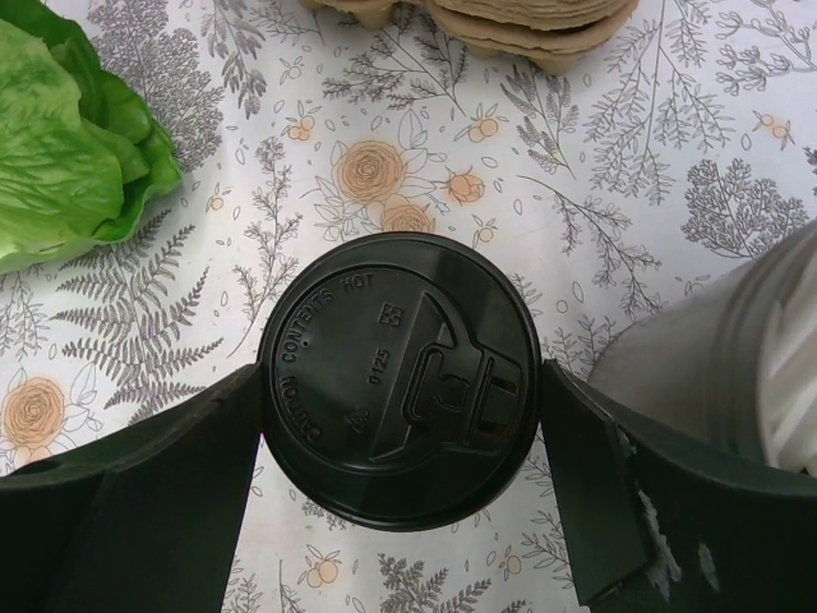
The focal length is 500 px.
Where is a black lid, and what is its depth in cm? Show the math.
Pixel: (398, 356)
Edges: (394, 233), (406, 529)
Span in pixels = √((406 - 394)² + (529 - 233)²) = 296 px
True span ≈ 8.5 cm
Depth = focal length · true span / span in pixels = 500 · 8.5 / 296 = 14.4 cm
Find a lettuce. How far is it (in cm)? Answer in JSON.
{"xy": [86, 153], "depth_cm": 22.8}
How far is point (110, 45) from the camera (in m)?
0.33
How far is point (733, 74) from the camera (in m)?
0.27
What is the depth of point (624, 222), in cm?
26.2
